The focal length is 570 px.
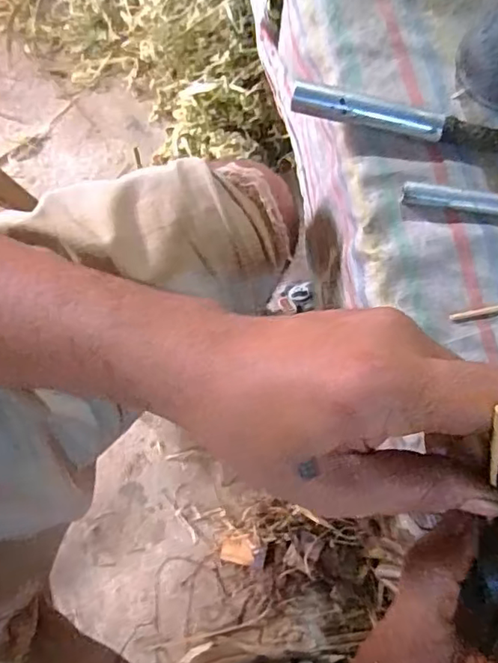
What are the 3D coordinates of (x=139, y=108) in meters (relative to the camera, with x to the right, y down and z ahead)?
(-0.178, -0.368, 0.951)

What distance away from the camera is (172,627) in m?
0.794

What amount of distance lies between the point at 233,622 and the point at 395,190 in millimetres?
668

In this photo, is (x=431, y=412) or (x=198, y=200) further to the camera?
(x=198, y=200)

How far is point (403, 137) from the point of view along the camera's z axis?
1.089 feet

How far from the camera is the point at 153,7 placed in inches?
34.95

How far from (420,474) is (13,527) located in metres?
0.290

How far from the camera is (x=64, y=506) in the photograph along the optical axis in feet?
1.308

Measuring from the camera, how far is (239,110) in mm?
866

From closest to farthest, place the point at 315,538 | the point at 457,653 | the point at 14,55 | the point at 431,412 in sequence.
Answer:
the point at 431,412, the point at 457,653, the point at 315,538, the point at 14,55

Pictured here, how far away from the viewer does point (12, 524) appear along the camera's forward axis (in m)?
0.383

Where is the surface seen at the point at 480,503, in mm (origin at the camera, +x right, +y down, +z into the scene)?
(85, 63, 206)

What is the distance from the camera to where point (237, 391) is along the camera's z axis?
20.4 cm

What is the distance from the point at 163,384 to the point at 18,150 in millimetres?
880

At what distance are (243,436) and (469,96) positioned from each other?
269 mm

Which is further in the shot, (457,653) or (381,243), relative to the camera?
(381,243)

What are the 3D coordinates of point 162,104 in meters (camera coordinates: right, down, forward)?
(-0.138, -0.370, 0.935)

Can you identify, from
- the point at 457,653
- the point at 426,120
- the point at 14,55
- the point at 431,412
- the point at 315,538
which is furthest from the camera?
the point at 14,55

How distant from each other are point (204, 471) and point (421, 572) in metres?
0.624

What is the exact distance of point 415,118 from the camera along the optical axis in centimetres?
32.6

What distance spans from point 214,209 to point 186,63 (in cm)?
63.2

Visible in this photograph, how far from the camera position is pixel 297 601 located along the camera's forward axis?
781mm

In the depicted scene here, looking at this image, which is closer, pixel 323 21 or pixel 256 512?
pixel 323 21
